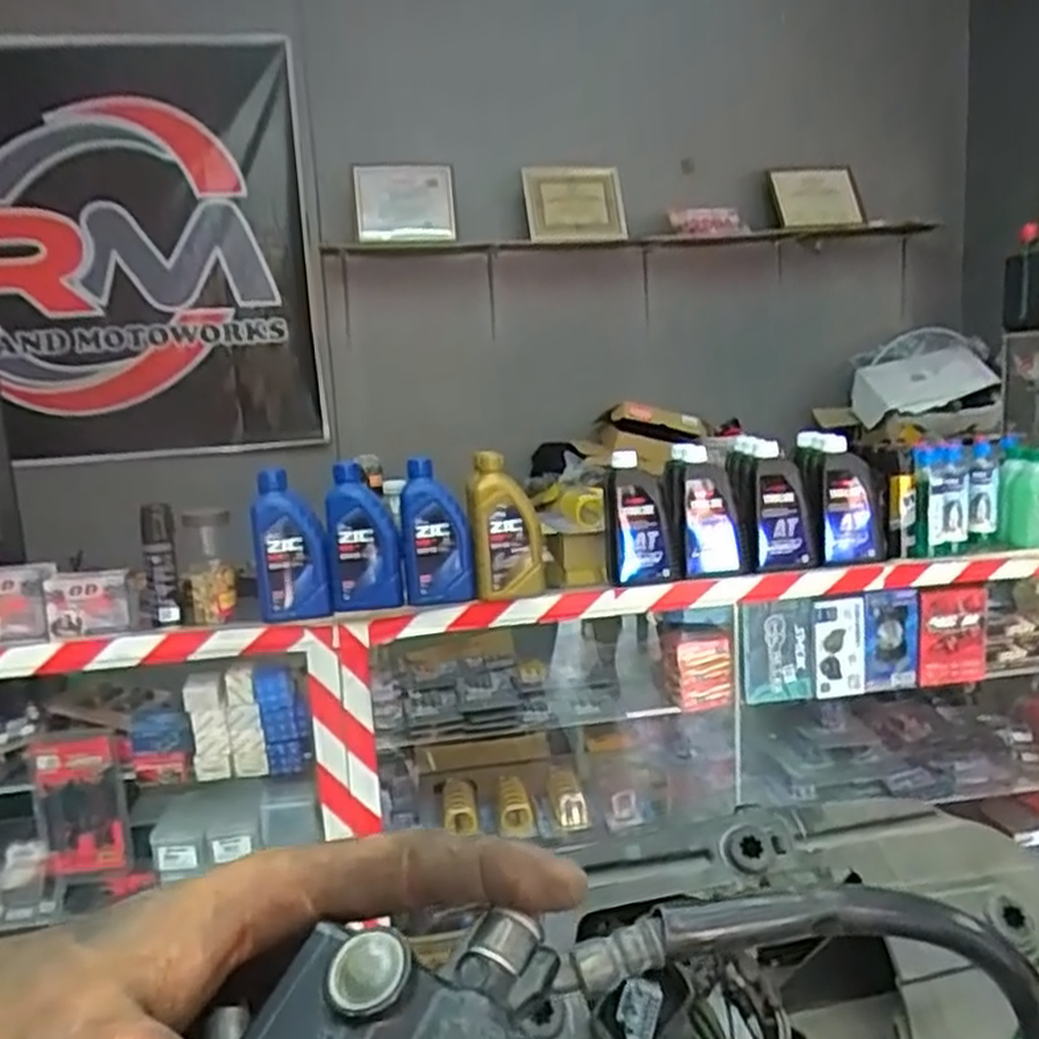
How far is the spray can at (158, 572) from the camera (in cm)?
139.0
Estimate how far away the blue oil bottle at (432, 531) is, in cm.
140.2
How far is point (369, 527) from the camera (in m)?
1.375
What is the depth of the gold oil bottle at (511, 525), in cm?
140.8
